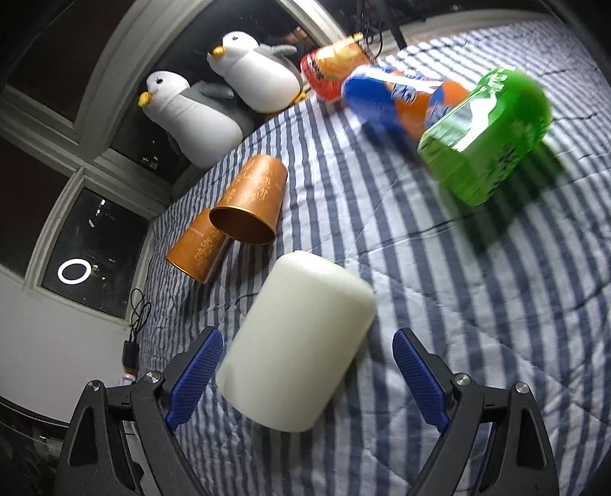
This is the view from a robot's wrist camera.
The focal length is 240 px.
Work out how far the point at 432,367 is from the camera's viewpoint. 0.076 metres.
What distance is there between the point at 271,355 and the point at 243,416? 0.130 metres.
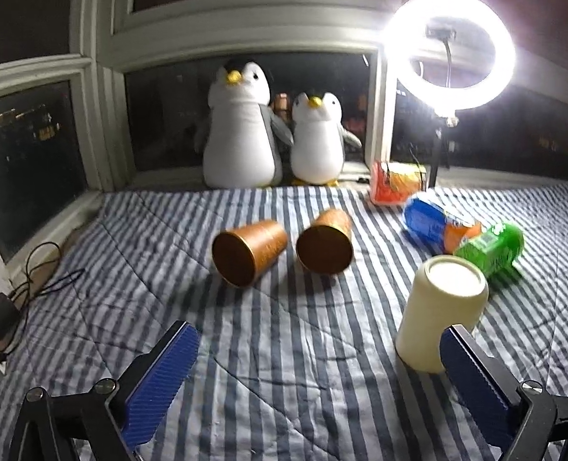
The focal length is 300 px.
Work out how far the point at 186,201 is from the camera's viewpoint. 0.570 metres.
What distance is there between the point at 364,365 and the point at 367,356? 0.012 metres.
